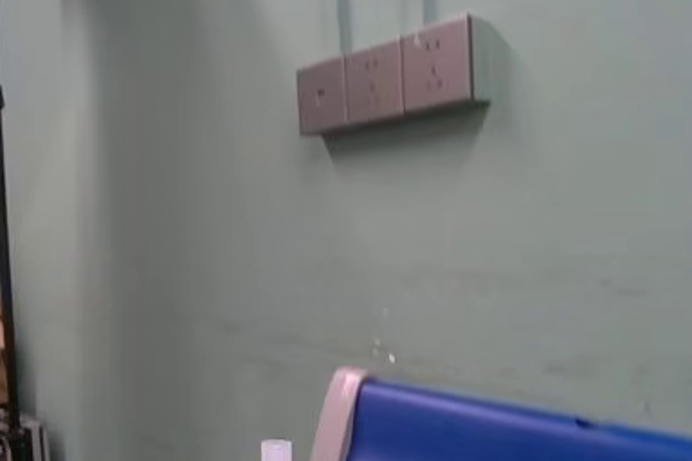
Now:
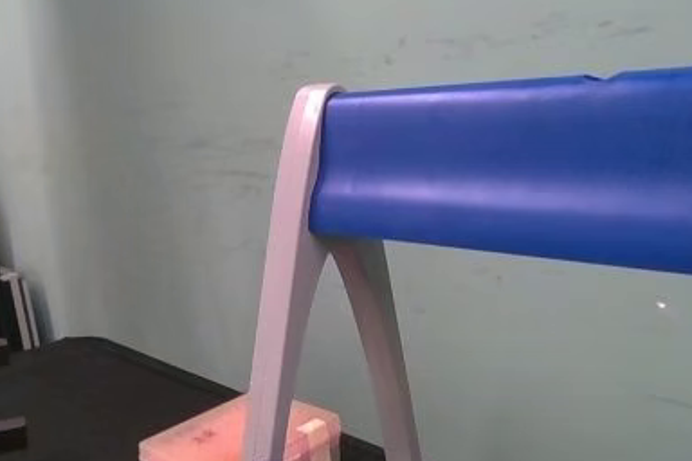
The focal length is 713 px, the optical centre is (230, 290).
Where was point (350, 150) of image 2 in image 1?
[380, 436]
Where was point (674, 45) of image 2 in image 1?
[668, 310]
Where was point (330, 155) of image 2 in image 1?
[362, 436]
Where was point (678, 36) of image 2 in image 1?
[671, 303]
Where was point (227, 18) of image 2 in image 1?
[265, 222]
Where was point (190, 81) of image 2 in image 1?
[226, 271]
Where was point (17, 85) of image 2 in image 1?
[61, 247]
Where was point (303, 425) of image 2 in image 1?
out of view
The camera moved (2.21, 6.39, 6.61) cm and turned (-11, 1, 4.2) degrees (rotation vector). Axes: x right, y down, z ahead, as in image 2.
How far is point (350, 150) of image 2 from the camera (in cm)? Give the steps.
Same point in image 1: (380, 436)
Lens distortion: small
With the camera's turn undone = (380, 436) rotated by (11, -1, -4.2) degrees = (369, 286)
Shift in y = 286 - 150 = 136 px
Pixels from centre = 286 - 290 = -4 px
Depth = (focal length * move down - pixels from centre * move ahead) / shift = (713 * 6.39 - (-4) * 6.61) / 136 = (4556.07 - (-26.44)) / 136 = 4582.51 / 136 = 33.7 cm
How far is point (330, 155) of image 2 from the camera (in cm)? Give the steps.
Same point in image 1: (362, 436)
Lens distortion: small
With the camera's turn undone = (362, 436) rotated by (11, -1, -4.2) degrees = (352, 288)
Shift in y = 288 - 155 = 133 px
Pixels from centre = 288 - 290 = -2 px
Depth = (focal length * move down - pixels from centre * move ahead) / shift = (713 * 6.39 - (-2) * 6.61) / 133 = (4556.07 - (-13.22)) / 133 = 4569.29 / 133 = 34.4 cm
